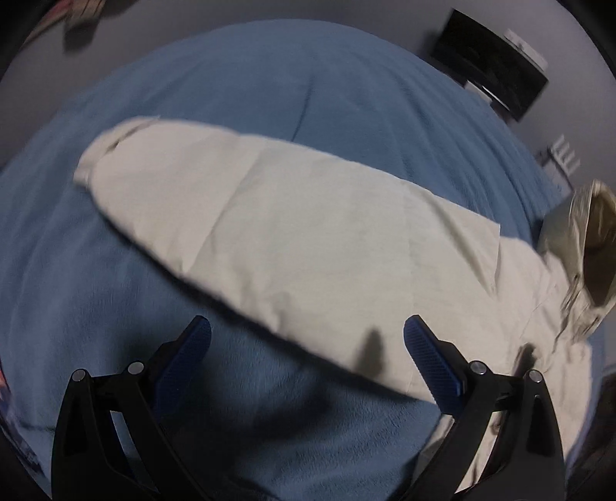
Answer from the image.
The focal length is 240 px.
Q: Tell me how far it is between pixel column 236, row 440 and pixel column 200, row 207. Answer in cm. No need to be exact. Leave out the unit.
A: 17
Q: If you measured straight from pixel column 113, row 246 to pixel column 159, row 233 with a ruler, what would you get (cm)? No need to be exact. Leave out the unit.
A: 7
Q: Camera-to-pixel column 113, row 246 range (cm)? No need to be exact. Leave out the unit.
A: 16
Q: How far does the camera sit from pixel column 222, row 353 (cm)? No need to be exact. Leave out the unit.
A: 15
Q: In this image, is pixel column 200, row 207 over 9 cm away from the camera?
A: Yes
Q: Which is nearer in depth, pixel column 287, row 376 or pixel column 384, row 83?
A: pixel column 287, row 376
